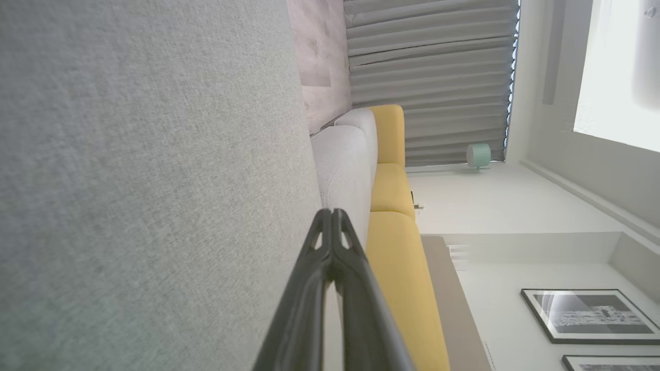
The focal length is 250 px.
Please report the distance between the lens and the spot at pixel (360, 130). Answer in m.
1.53 m
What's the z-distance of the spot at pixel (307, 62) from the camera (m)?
1.56 m
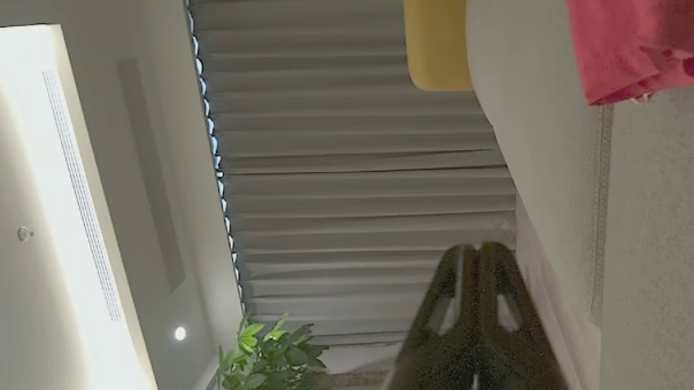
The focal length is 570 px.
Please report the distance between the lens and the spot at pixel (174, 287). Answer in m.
4.01 m
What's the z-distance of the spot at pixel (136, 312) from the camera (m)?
3.51 m
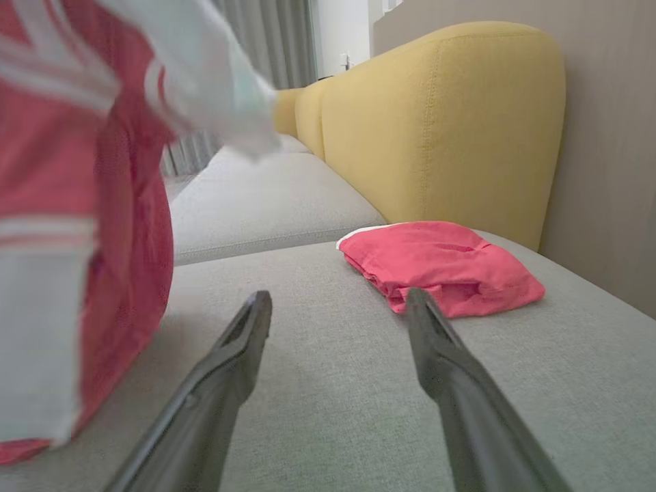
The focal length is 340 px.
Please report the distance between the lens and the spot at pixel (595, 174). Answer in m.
0.59 m
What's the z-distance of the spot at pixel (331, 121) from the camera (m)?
1.39 m
